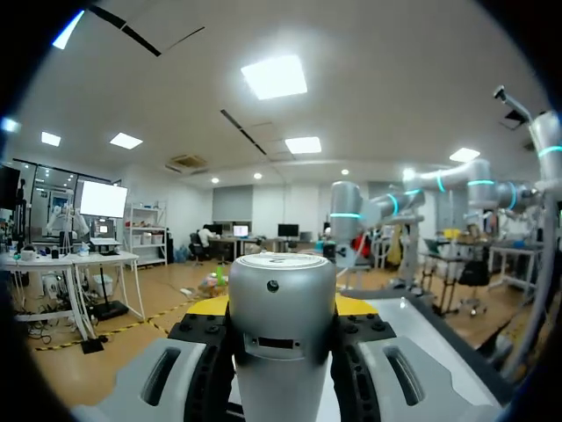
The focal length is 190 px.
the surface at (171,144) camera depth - 10 feet.
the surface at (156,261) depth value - 12 feet.
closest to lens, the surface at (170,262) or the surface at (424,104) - The surface at (424,104).
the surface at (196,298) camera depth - 8 feet.
